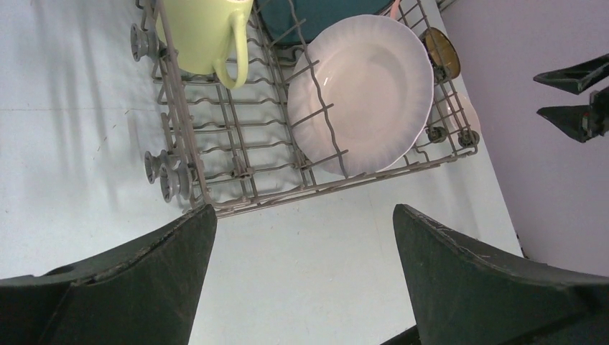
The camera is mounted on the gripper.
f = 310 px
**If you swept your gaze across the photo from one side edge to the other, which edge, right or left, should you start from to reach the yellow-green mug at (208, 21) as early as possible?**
Left.

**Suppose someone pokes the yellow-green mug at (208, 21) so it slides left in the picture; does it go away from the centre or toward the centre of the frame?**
Away from the centre.

